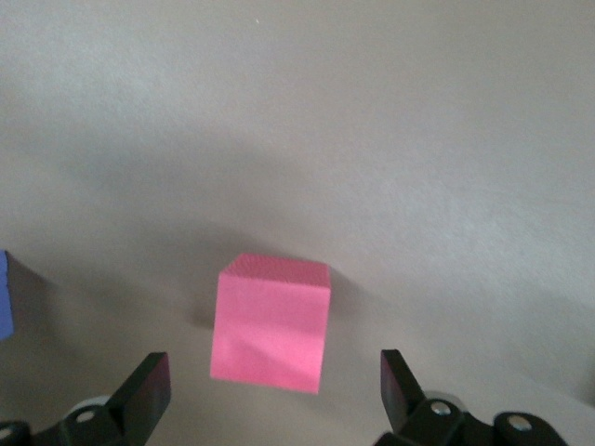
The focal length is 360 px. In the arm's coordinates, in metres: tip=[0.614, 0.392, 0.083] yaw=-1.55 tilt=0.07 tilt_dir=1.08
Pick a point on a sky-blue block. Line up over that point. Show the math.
Sky-blue block: pixel (6, 327)
Where the gripper would land: (281, 333)
Gap right in the picture ≈ -0.200 m
Gap up in the picture ≈ -0.018 m
Picture right, in the arm's axes = (cos(yaw), sin(yaw)) = (cos(-1.55), sin(-1.55)) = (0.021, -1.000)
Picture up, in the arm's axes = (-sin(yaw), cos(yaw)) = (1.000, 0.021)
Move = gap right * picture right + gap up * picture up = -0.200 * (0.021, -1.000) + (-0.018) * (1.000, 0.021) = (-0.022, 0.200) m
Goal = tip + move = (0.614, 0.392) + (-0.022, 0.200) = (0.592, 0.592) m
Length of the move = sqrt((-0.022)^2 + 0.200^2) = 0.201 m
Lined up already (within 0.02 m)? 0.201 >= 0.02, so no
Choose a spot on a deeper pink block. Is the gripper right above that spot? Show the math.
Deeper pink block: pixel (273, 299)
Where the gripper would land: (281, 333)
Gap right in the picture ≈ -0.005 m
Gap up in the picture ≈ 0.018 m
Picture right, in the arm's axes = (cos(yaw), sin(yaw)) = (cos(-1.55), sin(-1.55)) = (0.021, -1.000)
Picture up, in the arm's axes = (-sin(yaw), cos(yaw)) = (1.000, 0.021)
Move = gap right * picture right + gap up * picture up = -0.005 * (0.021, -1.000) + 0.018 * (1.000, 0.021) = (0.018, 0.005) m
Goal = tip + move = (0.614, 0.392) + (0.018, 0.005) = (0.632, 0.397) m
Length of the move = sqrt(0.018^2 + 0.005^2) = 0.019 m
Lined up (within 0.02 m)? 0.019 < 0.02, so yes
